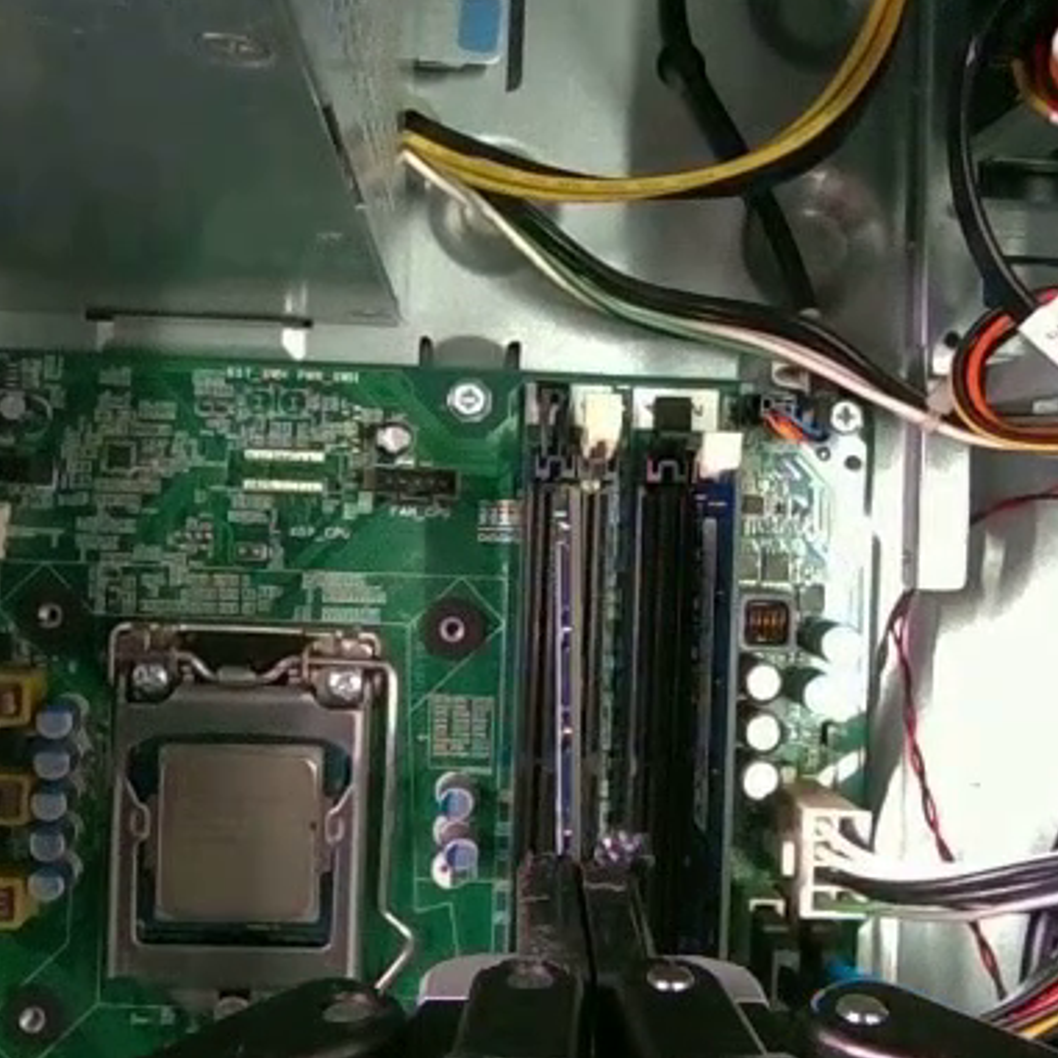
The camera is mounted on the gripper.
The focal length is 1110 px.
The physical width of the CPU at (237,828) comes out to 3.0 centimeters.
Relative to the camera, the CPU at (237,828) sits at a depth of 20.1 centimeters.
